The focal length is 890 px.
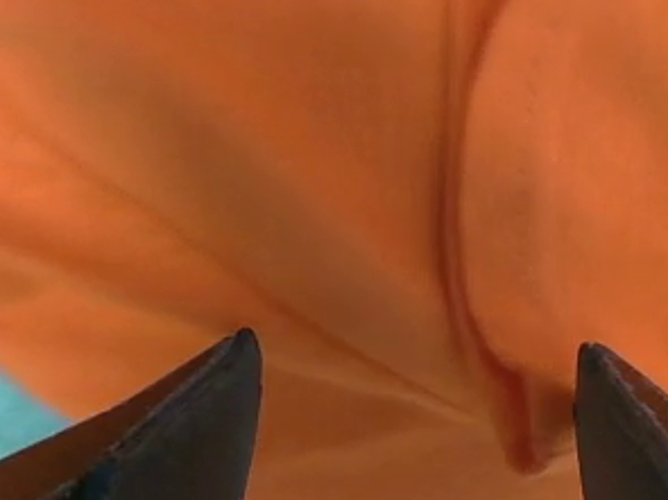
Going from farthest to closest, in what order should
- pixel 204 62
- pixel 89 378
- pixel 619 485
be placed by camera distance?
pixel 89 378
pixel 204 62
pixel 619 485

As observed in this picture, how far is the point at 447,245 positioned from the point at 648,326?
0.048m

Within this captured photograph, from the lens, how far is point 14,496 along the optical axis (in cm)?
8.6

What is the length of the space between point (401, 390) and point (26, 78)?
0.292 feet

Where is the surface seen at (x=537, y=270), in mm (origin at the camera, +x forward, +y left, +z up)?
(169, -40, -4)

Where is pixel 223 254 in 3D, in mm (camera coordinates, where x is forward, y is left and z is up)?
(166, 20, -1)

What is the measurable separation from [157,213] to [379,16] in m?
0.052

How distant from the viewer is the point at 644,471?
9.4cm

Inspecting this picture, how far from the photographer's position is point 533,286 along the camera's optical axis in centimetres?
17.0

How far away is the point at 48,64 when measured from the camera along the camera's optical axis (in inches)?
5.84

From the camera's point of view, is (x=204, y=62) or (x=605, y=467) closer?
(x=605, y=467)

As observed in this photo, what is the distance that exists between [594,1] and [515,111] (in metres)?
0.024

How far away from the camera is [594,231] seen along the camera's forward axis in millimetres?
169

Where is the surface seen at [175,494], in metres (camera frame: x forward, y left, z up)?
(0.110, 0.019, -0.030)

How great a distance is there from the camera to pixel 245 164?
15.6 cm

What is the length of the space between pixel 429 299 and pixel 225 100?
0.174 ft

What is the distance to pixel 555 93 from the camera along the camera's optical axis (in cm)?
15.9

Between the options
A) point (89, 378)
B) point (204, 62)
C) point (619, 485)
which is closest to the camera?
point (619, 485)

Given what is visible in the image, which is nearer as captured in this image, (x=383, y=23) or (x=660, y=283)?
(x=383, y=23)

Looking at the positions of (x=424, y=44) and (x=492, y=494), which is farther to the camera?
(x=492, y=494)

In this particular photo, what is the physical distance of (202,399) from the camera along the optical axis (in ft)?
0.396

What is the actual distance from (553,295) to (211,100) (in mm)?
75

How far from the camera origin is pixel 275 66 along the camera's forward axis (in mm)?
153
